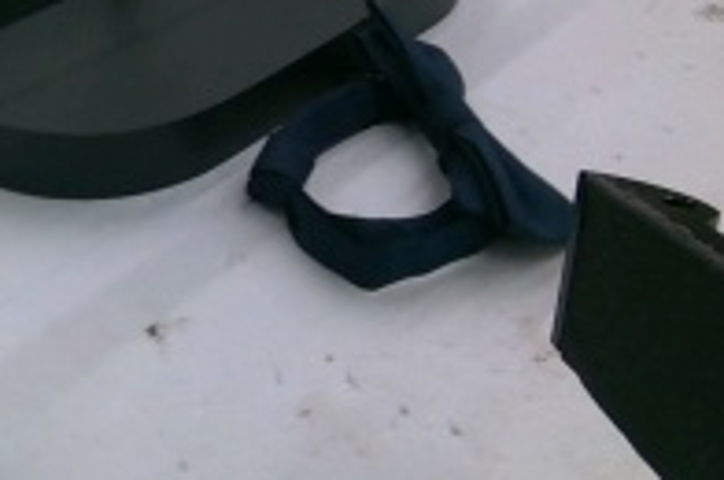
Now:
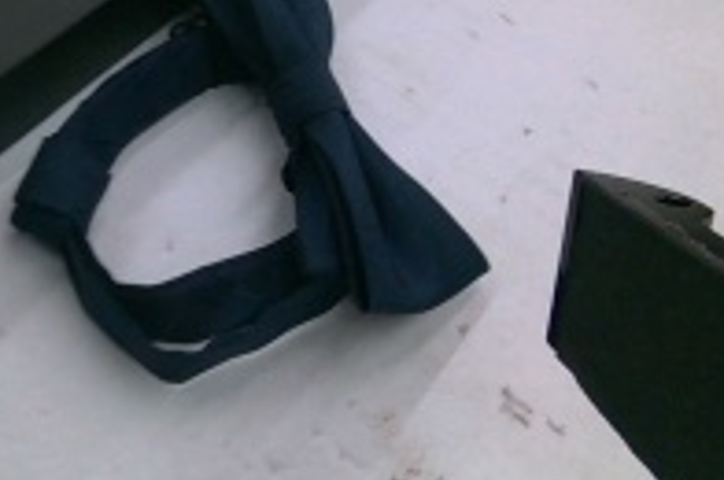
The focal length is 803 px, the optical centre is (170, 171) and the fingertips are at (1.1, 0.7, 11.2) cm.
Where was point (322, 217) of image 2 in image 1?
[472, 184]
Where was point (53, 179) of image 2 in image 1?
[279, 152]
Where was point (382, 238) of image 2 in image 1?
[519, 202]
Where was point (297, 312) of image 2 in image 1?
[457, 248]
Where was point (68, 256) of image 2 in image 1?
[289, 209]
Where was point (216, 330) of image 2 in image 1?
[397, 259]
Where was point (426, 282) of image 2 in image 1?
[552, 230]
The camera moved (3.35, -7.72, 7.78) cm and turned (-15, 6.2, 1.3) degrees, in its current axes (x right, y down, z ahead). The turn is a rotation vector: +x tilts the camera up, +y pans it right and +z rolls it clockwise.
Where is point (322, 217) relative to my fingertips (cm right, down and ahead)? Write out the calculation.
Same point in image 1: (472, 184)
Lens distortion: small
With the camera's turn undone = (472, 184) rotated by (15, -6.2, -1.3) degrees = (381, -33)
Shift in y = -33 - 217 = -250 px
Pixels from centre = -33 - 171 = -204 px
Depth = (focal length * move down - pixels from centre * move ahead) / shift = (803 * (-7.72) - (-204) * 7.78) / (-250) = (-6199.16 - (-1587.12)) / (-250) = -4612.04 / (-250) = 18.4 cm
Right of the camera = (x - centre x) * depth / focal length = (322 - 170) * 18.4 / 803 = 3.5 cm
Down from the camera = (y - centre y) * depth / focal length = (217 - 171) * 18.4 / 803 = 1.1 cm
From the fingertips = (right, down, depth) - fingertips = (3.5, 1.1, 18.4) - (1.1, 0.7, 11.2) = (2.4, 0.4, 7.2) cm
Between the fingers? no
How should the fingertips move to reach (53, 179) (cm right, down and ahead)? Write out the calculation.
Same point in image 1: (279, 152)
Lens distortion: small
With the camera's turn undone = (279, 152) rotated by (15, -6.2, -1.3) degrees = (191, -65)
Shift in y = -65 - 179 = -244 px
Pixels from centre = -65 - 171 = -236 px
Depth = (focal length * move down - pixels from centre * move ahead) / shift = (803 * (-7.72) - (-236) * 7.78) / (-244) = (-6199.16 - (-1836.08)) / (-244) = -4363.08 / (-244) = 17.9 cm
Right of the camera = (x - centre x) * depth / focal length = (53 - 170) * 17.9 / 803 = -2.6 cm
Down from the camera = (y - centre y) * depth / focal length = (179 - 171) * 17.9 / 803 = 0.2 cm
From the fingertips = (right, down, depth) - fingertips = (-2.6, 0.2, 17.9) - (1.1, 0.7, 11.2) = (-3.7, -0.5, 6.7) cm
Between the fingers? no
